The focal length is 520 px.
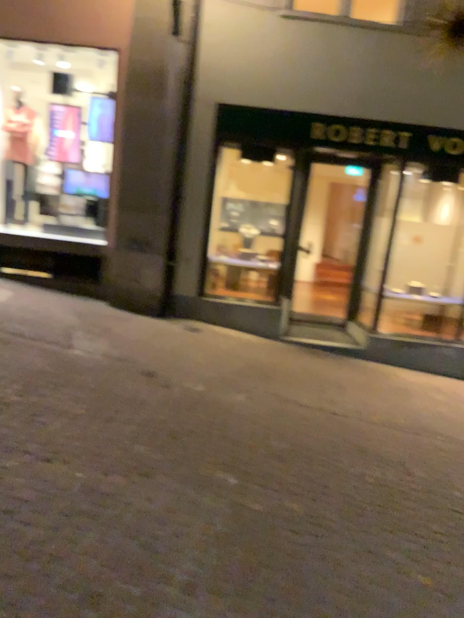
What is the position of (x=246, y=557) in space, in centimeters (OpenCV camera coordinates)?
(7, 111, 225)

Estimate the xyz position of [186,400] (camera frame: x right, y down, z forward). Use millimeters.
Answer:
(-357, 782, 4121)

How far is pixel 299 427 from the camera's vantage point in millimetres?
4074

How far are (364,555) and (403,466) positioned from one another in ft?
4.58

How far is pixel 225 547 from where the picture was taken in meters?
2.28

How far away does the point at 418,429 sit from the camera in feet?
15.2

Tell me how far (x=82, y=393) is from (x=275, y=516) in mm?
1733

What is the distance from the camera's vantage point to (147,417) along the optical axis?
11.7 feet

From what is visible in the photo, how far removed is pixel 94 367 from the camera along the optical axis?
439 cm

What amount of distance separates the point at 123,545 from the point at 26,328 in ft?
10.7

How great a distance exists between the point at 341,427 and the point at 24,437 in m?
2.50

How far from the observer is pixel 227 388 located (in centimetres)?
469

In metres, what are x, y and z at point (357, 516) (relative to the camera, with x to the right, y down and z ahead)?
(0.70, 1.19, 2.88)

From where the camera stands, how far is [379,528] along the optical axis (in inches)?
111

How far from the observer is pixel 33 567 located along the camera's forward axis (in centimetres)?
187

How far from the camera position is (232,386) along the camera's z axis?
4.79 meters

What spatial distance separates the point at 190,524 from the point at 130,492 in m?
0.35
